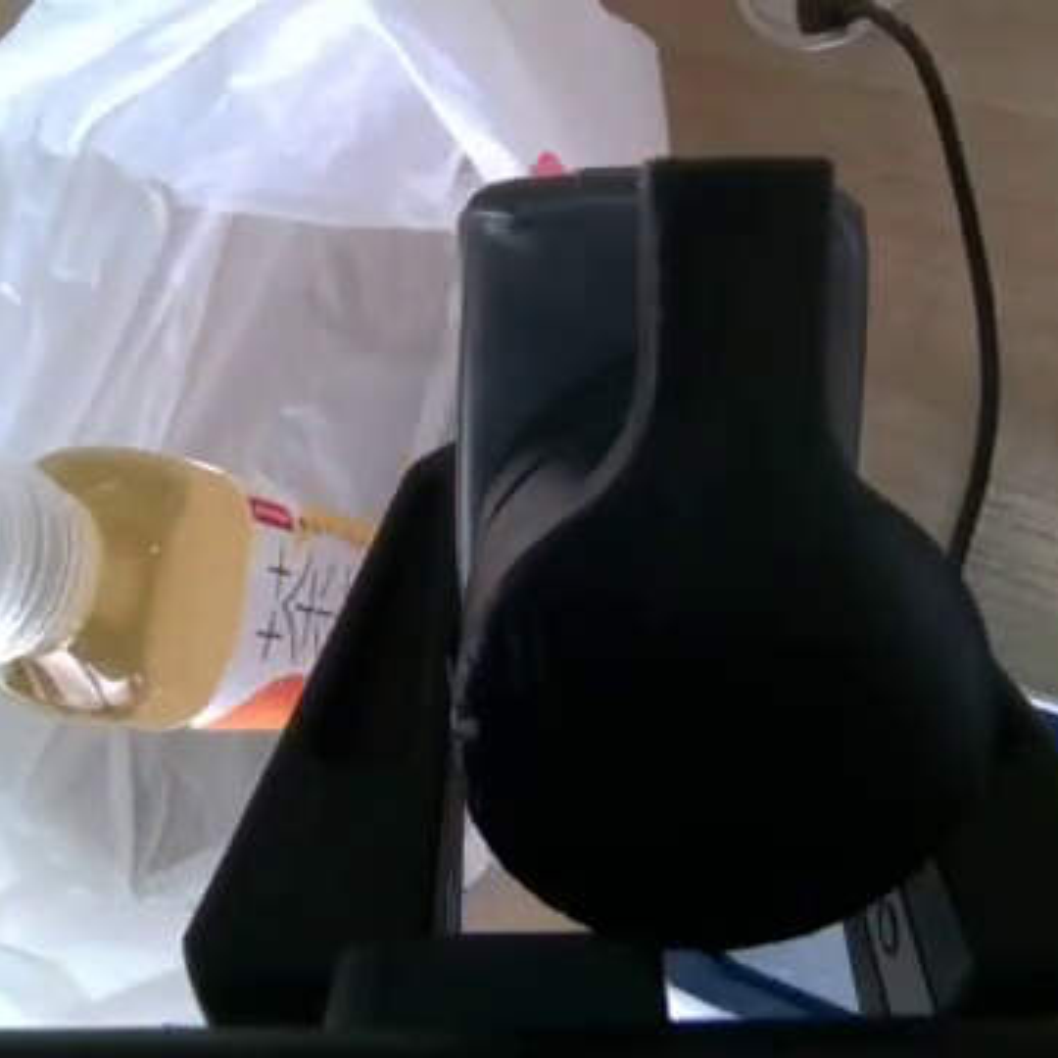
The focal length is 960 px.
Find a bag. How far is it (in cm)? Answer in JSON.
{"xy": [163, 265], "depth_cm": 30.0}
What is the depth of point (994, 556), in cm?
27.4
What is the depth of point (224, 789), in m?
0.34
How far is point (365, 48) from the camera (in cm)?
24.6
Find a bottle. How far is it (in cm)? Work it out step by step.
Position in the image: (98, 571)
Endpoints: (48, 708), (139, 450)
Apparent size = sqrt((139 - 48)**2 + (708 - 450)**2) = 274 px
Physical size ~ 5.6 cm
Depth = focal length * physical size / apparent size = 960 * 5.6 / 274 = 19.6 cm
